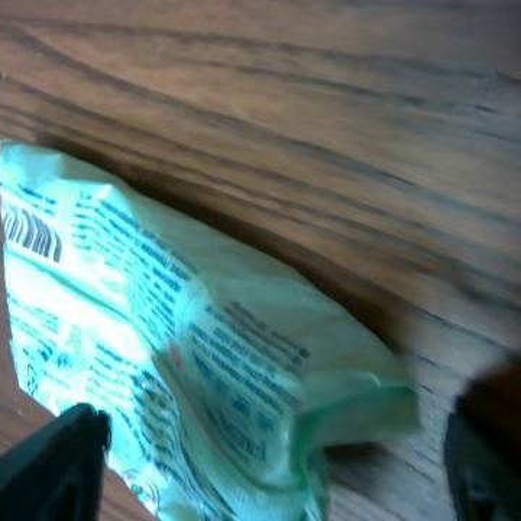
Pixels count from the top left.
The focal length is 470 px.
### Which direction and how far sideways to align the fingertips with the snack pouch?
Left 0.8 inches

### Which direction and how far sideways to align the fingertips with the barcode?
Left 2.6 inches

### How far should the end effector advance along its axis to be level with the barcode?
1.5 inches

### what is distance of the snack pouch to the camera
3.6 inches

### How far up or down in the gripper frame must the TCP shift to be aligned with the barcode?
Up 1.1 inches

